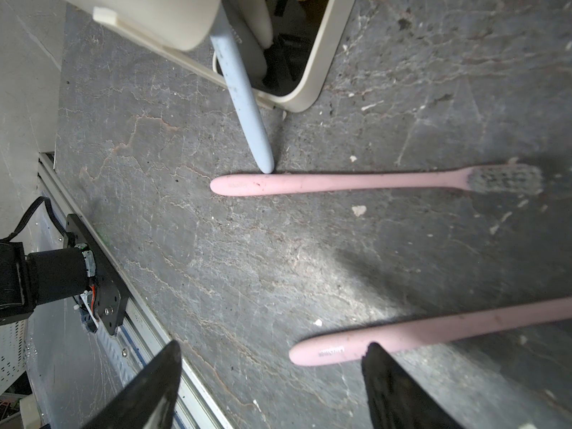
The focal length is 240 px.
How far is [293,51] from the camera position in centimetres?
13.9

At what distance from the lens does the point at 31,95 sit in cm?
42.5

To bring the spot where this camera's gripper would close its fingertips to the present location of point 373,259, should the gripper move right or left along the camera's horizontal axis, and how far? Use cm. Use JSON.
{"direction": "right", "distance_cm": 5.1}

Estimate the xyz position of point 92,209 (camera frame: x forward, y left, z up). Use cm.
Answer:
(33.5, 27.8, 0.7)

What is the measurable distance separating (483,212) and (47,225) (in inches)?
25.26

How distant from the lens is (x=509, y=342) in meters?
0.107

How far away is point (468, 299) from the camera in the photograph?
114mm

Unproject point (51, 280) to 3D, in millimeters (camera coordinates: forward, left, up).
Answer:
(285, 291, -76)

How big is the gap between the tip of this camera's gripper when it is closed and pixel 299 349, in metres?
0.068

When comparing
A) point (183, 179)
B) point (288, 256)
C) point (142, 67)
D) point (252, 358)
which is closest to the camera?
point (288, 256)

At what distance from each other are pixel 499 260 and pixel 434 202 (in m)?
0.033

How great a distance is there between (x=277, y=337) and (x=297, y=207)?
0.089 m

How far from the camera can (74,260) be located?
1.007ft

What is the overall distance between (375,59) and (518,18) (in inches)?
2.14

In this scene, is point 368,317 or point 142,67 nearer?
point 368,317

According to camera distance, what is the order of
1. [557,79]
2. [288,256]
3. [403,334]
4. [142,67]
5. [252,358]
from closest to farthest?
[557,79] → [403,334] → [288,256] → [252,358] → [142,67]

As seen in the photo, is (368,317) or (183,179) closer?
(368,317)

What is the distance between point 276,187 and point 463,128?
0.325 feet

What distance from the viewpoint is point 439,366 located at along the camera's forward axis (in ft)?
0.398

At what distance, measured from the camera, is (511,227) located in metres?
0.105

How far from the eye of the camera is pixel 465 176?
0.358 ft

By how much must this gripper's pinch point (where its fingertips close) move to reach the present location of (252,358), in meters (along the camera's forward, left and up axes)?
(0.091, 0.023, -0.054)

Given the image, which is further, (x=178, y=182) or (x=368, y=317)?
(x=178, y=182)

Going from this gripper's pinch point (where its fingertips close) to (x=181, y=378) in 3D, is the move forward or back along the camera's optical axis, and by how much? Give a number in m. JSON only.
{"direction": "back", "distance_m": 0.023}

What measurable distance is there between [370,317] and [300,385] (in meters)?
0.071

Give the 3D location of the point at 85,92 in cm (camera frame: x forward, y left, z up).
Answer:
(33.1, 28.6, 16.3)

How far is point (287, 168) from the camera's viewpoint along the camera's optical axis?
0.161 m
